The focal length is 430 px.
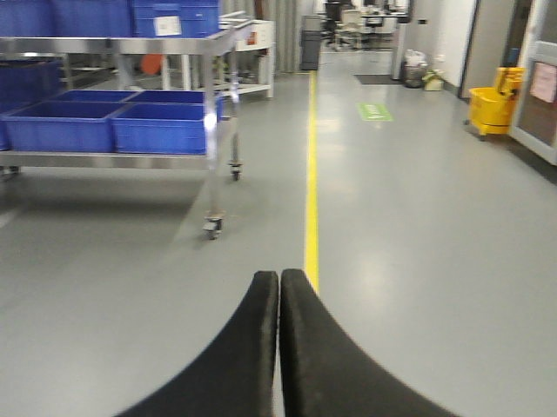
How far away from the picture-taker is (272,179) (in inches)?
108.32

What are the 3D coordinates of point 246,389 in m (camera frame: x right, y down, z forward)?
(-0.005, 0.029, 0.065)

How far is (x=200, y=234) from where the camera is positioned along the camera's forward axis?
1.966m

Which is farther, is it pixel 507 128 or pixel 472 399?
pixel 507 128

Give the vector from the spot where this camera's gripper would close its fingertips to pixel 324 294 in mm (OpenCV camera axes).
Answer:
(176, 351, 1552)

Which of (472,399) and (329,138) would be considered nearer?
(472,399)

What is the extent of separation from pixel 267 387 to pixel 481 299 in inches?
70.95

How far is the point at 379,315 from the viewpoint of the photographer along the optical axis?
5.104 ft

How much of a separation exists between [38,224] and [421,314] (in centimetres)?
170.7

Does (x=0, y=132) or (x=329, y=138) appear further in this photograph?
(x=329, y=138)

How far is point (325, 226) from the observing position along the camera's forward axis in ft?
7.180

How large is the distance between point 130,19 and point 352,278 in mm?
1459

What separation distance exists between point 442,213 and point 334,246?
28.12 inches

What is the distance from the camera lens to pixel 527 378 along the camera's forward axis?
130.2 centimetres

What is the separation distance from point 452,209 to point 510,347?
1055mm

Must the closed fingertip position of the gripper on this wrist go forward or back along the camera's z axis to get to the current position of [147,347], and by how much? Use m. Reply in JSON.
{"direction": "forward", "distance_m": 1.262}

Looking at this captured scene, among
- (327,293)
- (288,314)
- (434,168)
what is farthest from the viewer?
(434,168)

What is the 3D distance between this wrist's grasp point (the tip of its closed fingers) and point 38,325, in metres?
1.533

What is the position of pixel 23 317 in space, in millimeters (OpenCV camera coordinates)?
(-835, 399, 1426)

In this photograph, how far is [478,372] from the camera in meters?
1.323

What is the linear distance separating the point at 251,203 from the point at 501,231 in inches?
49.63

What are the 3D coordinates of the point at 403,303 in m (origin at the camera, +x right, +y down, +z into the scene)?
(0.467, 0.404, 1.624)

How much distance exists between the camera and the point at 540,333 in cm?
148.5

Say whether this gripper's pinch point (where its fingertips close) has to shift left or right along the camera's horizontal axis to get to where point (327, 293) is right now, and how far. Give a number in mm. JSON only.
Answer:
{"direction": "right", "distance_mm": 190}

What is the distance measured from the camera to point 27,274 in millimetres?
1644

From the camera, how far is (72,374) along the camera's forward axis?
128.8 cm

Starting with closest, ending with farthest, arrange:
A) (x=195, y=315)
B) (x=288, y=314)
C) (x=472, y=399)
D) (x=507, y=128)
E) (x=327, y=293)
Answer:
(x=288, y=314) < (x=472, y=399) < (x=195, y=315) < (x=327, y=293) < (x=507, y=128)
